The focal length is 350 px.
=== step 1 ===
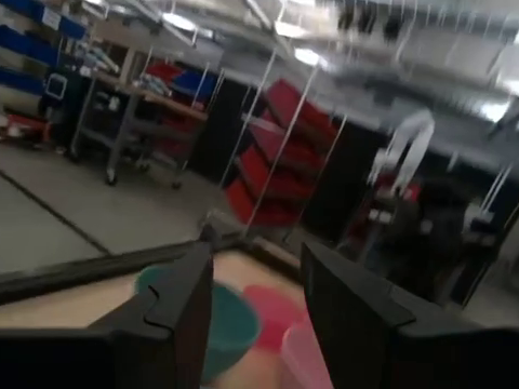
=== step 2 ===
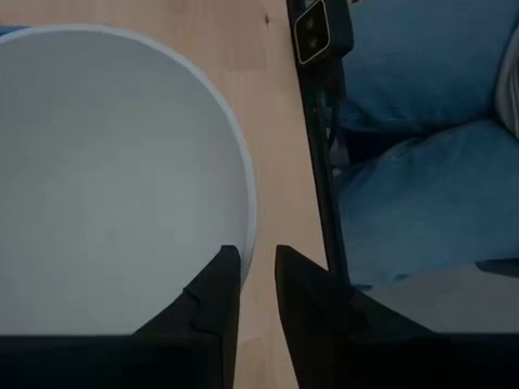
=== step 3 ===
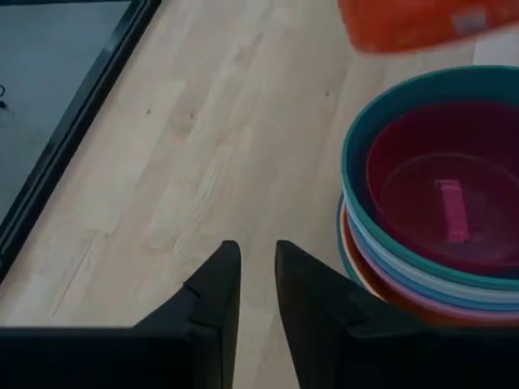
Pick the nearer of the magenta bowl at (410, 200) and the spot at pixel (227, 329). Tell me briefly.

Closer: the spot at pixel (227, 329)

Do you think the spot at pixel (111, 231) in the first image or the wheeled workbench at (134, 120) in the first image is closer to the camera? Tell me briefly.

The spot at pixel (111, 231) in the first image is the nearer one.

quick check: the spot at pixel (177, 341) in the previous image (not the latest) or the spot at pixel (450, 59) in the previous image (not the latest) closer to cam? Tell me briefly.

Pretty sure it's the spot at pixel (177, 341) in the previous image (not the latest).

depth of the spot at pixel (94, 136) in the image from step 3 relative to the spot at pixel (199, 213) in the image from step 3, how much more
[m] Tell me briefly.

Just about 0.09 m.

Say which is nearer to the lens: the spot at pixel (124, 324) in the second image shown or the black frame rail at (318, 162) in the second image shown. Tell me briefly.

The closer one is the spot at pixel (124, 324) in the second image shown.

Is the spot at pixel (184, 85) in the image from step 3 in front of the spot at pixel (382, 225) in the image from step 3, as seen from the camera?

no

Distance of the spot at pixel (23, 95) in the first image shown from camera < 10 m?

yes

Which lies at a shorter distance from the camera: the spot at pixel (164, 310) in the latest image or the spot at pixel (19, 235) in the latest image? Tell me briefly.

Going with the spot at pixel (164, 310) in the latest image.

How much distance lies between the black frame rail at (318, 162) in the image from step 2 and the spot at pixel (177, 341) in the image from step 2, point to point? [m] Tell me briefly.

approx 0.31 m

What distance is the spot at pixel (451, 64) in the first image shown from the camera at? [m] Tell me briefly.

I'd say 3.91 m.

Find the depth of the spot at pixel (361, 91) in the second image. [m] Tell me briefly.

Depth: 0.54 m.

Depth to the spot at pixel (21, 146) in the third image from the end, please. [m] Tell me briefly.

Around 3.23 m.

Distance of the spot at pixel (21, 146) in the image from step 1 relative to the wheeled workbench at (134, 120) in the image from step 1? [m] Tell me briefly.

Just about 1.14 m.

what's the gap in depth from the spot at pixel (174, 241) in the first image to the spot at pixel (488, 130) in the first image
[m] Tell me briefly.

It's 1.51 m deeper.

